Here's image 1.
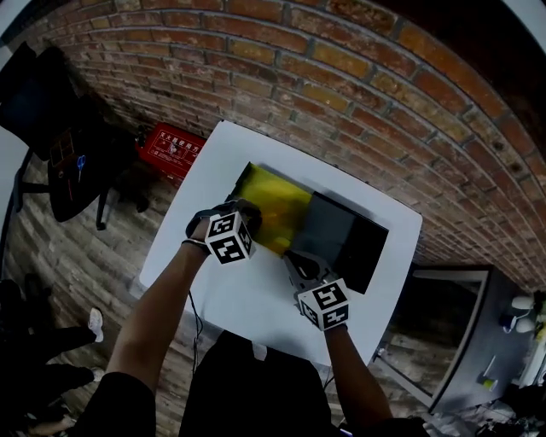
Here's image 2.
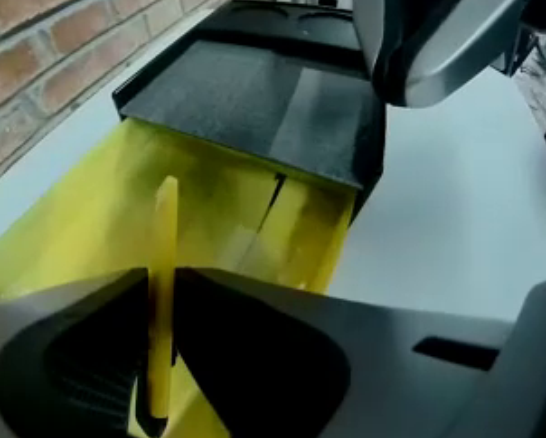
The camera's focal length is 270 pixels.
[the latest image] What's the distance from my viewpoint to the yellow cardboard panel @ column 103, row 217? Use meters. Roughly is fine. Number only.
0.20
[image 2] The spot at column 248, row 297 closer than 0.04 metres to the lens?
No.
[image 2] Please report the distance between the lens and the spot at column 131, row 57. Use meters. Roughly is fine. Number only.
0.33
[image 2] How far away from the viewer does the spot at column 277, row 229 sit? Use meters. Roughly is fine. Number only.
0.21
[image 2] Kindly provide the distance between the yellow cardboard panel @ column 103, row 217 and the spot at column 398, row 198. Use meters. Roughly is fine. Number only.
0.25
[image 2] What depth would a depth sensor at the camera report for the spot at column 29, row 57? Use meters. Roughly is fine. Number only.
0.17
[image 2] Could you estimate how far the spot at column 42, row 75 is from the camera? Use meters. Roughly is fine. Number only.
0.20
